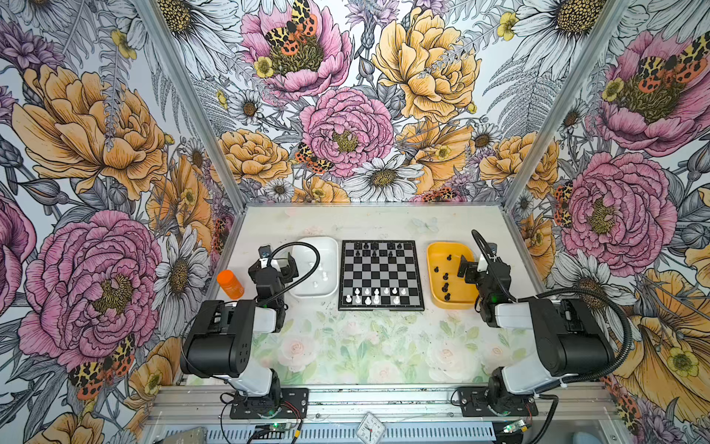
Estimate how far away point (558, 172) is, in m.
0.977
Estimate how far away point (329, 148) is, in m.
1.074
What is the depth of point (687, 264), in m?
0.588
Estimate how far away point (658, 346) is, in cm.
64.5
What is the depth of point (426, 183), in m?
1.211
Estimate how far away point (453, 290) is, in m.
0.970
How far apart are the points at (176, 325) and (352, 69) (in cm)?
95.0
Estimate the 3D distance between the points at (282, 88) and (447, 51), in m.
0.524
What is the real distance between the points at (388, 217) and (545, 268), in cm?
63.0
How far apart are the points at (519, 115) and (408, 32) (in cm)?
48.4
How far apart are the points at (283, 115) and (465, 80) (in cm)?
61.2
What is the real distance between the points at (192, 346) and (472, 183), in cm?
113.4
